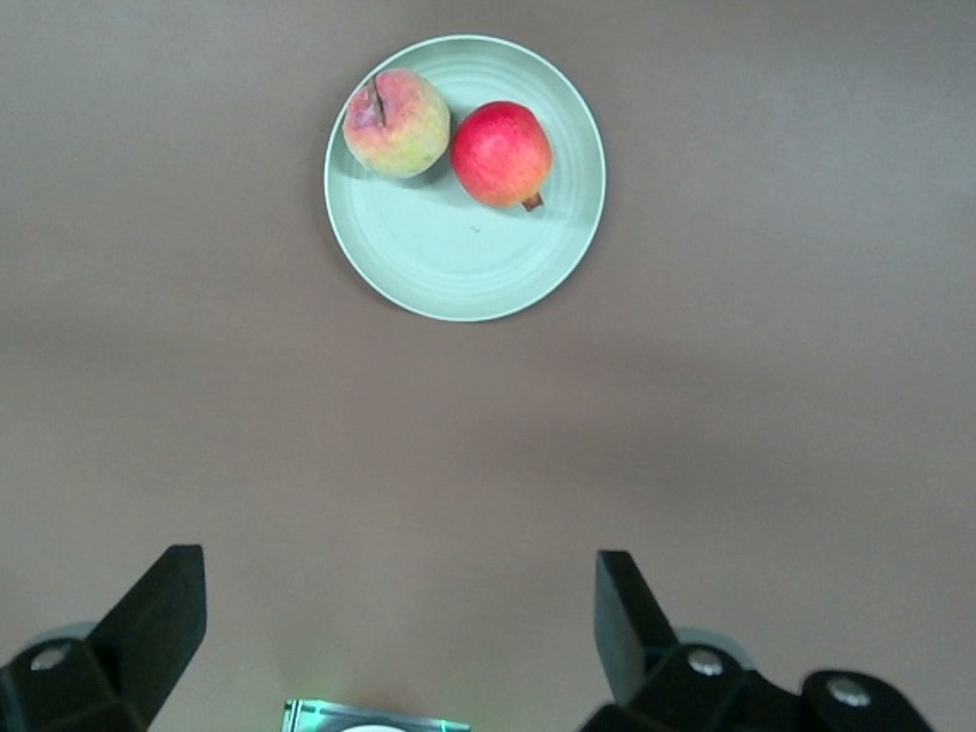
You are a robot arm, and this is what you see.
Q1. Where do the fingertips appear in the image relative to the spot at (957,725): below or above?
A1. above

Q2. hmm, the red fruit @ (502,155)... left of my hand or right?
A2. right

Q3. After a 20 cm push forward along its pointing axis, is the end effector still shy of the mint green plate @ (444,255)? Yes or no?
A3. yes

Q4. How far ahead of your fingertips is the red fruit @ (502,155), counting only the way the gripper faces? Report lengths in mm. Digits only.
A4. 338

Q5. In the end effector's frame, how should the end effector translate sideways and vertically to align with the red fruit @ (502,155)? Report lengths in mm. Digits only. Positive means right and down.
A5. (51, -143)

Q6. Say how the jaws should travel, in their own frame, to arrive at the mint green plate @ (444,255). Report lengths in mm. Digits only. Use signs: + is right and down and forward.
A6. (9, -69, 417)

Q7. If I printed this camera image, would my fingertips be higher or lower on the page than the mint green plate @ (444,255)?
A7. lower

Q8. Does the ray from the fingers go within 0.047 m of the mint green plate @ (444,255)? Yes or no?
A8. no

